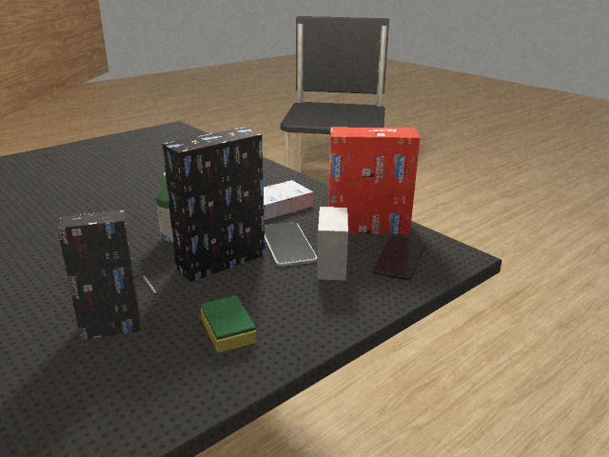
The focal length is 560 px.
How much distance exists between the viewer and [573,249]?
2.362 meters

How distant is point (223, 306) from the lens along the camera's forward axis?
849 millimetres

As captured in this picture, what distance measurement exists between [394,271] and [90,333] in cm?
50.4

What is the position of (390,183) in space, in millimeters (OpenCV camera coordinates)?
(166, -87, 1079)

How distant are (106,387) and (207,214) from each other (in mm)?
321

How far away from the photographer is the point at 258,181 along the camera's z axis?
0.975 m

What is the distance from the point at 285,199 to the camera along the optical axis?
47.03 inches

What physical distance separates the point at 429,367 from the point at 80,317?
117.2 cm

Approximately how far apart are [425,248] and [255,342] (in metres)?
0.421

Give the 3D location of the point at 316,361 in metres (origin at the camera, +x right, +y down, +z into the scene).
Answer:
(0.017, 0.185, 0.782)

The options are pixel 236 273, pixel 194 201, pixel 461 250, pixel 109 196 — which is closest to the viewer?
pixel 194 201

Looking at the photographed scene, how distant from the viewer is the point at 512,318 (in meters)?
1.922

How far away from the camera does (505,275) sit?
2.173 m

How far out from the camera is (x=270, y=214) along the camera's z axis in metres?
1.186

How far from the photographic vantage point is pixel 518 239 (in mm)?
2443

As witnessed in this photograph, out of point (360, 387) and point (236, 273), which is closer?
point (236, 273)

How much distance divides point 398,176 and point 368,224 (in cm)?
11.4

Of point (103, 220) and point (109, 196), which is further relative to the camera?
point (109, 196)

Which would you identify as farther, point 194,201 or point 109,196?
point 109,196

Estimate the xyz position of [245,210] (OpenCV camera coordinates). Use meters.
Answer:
(-0.104, -0.031, 0.980)

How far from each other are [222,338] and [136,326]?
14.3 centimetres

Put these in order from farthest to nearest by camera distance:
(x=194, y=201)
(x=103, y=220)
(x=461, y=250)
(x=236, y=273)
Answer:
(x=461, y=250)
(x=236, y=273)
(x=194, y=201)
(x=103, y=220)

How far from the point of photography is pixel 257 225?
1009 millimetres
